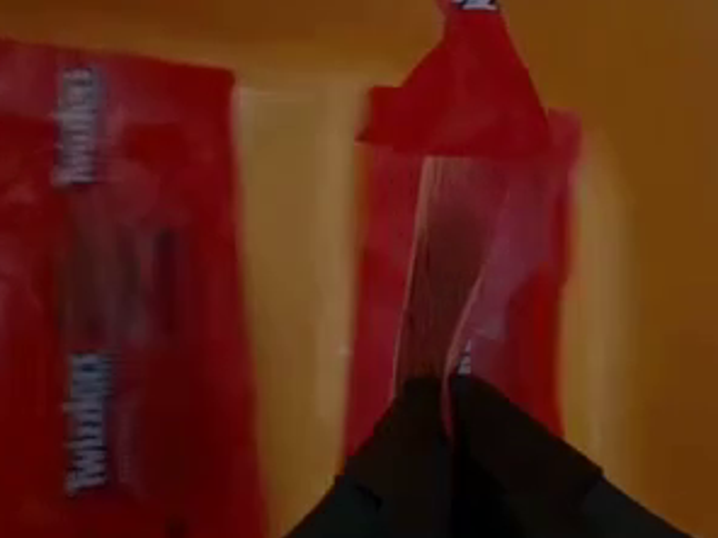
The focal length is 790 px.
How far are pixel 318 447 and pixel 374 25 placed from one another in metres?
0.09

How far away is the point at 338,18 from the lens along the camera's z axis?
15.8 cm

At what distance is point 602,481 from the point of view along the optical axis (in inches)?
2.87

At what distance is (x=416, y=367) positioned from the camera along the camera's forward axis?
10.0cm

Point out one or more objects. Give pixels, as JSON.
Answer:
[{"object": "red candy", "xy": [464, 151]}]

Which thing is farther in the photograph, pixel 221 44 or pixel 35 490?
pixel 221 44

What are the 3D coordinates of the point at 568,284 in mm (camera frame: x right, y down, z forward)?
(52, 4, 196)

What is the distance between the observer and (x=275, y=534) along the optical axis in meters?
0.16

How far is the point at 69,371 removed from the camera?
14.5 cm

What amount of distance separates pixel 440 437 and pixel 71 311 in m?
0.09

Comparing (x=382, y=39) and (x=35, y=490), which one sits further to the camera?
(x=382, y=39)

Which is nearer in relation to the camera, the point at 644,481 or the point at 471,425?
the point at 471,425

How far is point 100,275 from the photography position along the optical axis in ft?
0.49

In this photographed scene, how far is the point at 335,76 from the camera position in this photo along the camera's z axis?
0.575ft

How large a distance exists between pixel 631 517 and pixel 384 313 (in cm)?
11.0

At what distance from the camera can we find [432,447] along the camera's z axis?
0.08m

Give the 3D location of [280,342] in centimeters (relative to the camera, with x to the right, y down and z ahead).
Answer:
(-1.7, 1.6, 16.8)

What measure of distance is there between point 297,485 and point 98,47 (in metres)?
0.10
